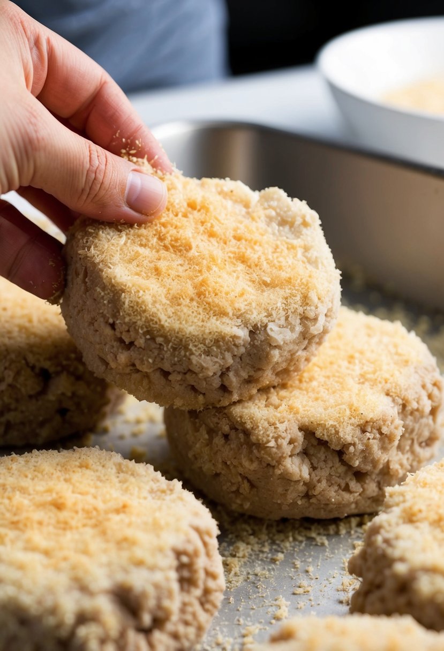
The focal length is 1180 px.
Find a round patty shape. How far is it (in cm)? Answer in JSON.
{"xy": [202, 294], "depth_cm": 38.9}
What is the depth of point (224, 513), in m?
0.431
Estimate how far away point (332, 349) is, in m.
0.438
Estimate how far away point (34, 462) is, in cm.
38.8
